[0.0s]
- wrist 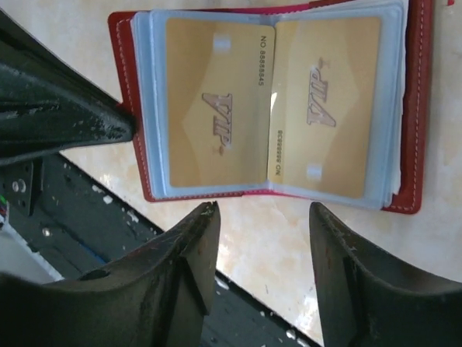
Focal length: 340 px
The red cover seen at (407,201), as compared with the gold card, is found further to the right in the image.
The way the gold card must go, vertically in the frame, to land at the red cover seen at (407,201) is down.
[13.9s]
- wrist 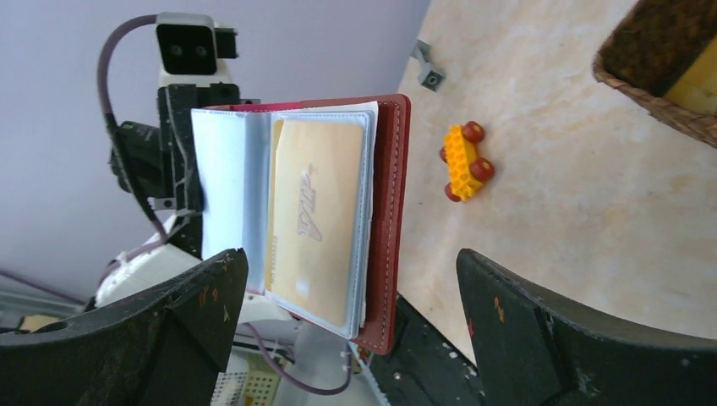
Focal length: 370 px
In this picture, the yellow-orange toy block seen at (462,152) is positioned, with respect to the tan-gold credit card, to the right.
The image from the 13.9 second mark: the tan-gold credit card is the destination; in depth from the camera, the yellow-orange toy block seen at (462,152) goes closer
